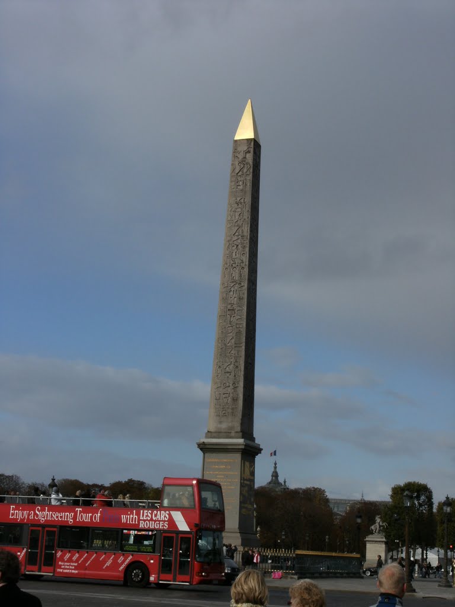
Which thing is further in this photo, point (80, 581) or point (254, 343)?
point (254, 343)

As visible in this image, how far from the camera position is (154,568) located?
22375 millimetres

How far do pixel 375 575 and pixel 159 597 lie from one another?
29473 mm

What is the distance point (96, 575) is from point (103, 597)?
14.7 feet

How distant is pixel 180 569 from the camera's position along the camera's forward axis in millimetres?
22156

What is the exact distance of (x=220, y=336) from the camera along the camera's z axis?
3203 cm

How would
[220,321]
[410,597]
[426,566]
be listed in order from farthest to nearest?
[426,566]
[220,321]
[410,597]

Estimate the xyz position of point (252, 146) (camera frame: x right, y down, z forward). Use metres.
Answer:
(1.02, -6.55, 34.31)

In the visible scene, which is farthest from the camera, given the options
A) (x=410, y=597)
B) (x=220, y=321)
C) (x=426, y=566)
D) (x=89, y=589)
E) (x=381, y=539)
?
(x=426, y=566)

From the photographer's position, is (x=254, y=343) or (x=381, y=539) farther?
(x=381, y=539)

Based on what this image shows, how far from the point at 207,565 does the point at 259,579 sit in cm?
1854

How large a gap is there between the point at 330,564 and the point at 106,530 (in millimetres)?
17118

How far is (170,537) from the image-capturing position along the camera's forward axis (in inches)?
874

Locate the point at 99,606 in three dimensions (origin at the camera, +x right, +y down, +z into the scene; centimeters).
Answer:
(-250, 595, 1617)

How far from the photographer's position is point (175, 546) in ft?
72.6

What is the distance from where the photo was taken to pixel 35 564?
23094 mm

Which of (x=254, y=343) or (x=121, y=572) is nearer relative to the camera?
(x=121, y=572)

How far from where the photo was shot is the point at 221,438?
31.5 m

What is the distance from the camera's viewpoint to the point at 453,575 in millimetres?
38312

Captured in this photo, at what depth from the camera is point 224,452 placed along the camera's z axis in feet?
104

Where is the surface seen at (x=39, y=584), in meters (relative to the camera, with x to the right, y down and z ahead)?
(-5.08, 7.59, 22.27)

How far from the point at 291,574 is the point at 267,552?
1.24m

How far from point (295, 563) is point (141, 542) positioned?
11579 mm
